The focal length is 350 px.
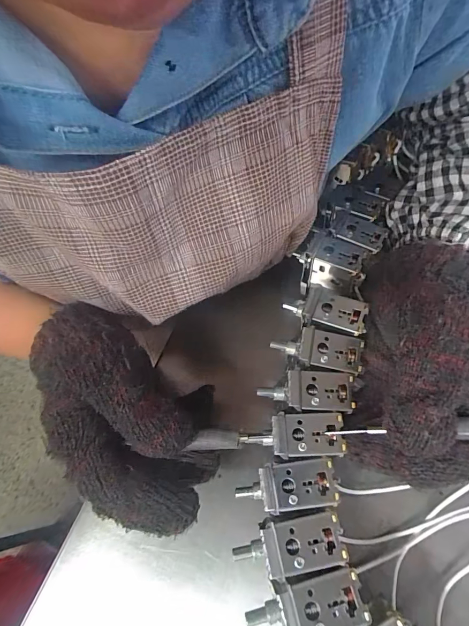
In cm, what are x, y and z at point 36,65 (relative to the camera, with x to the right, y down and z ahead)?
(-7.9, -9.9, 14.0)

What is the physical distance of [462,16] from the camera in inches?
6.74

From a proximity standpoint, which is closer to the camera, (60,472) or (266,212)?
(266,212)

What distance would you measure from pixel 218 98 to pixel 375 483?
246 millimetres

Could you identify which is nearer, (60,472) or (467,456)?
(467,456)

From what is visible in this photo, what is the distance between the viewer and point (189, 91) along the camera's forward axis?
157 mm

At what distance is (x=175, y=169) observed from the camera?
157mm

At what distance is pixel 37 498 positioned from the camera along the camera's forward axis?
107.4 centimetres

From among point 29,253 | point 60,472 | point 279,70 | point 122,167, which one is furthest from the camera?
point 60,472

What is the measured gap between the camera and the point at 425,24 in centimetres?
16.9

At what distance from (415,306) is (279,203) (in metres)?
0.089

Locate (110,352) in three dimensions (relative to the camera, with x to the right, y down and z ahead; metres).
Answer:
(-0.067, 0.021, 0.188)

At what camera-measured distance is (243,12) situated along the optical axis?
142 mm

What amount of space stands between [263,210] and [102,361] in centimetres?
11.7

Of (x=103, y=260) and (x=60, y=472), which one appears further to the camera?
(x=60, y=472)

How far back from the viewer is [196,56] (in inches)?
5.80

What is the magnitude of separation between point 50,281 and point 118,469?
11.3 centimetres

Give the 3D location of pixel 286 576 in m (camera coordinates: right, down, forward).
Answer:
(0.024, 0.121, 0.161)

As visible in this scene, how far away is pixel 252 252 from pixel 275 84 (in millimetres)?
81

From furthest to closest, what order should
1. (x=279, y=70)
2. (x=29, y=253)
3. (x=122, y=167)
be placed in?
(x=29, y=253) > (x=279, y=70) > (x=122, y=167)

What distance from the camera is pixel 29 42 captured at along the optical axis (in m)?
0.138

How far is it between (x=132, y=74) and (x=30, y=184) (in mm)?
81

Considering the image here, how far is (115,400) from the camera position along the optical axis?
0.178 metres
